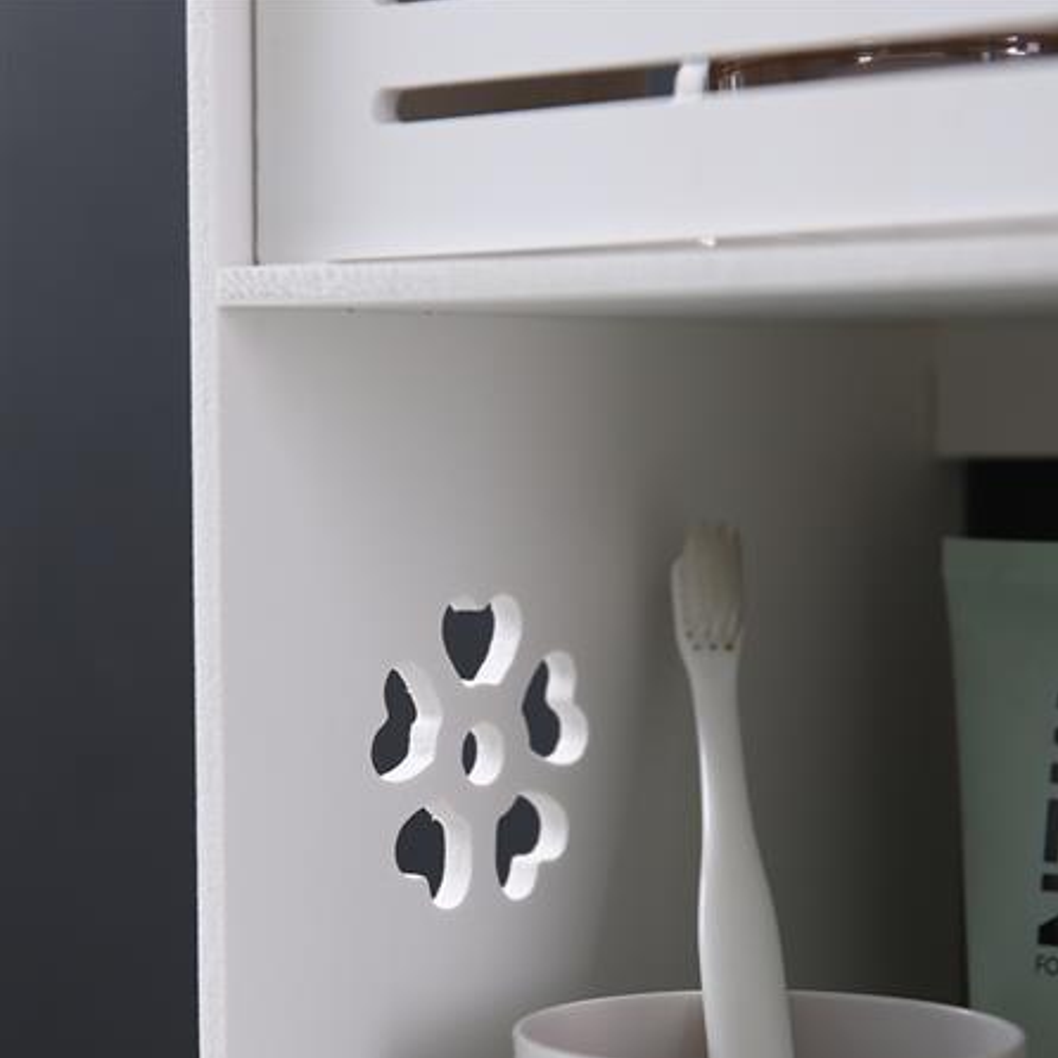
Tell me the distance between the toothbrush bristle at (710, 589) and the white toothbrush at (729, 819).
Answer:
~4.0 centimetres
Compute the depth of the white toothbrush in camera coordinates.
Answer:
~64.2 centimetres
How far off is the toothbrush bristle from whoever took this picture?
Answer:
~65.3 centimetres
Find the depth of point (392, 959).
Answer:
~63.3 centimetres
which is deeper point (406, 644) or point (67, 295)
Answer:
point (67, 295)
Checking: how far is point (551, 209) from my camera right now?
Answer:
~57.8 centimetres
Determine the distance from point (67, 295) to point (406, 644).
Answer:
~16.1 centimetres
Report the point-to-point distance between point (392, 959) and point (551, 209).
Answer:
~13.0 centimetres
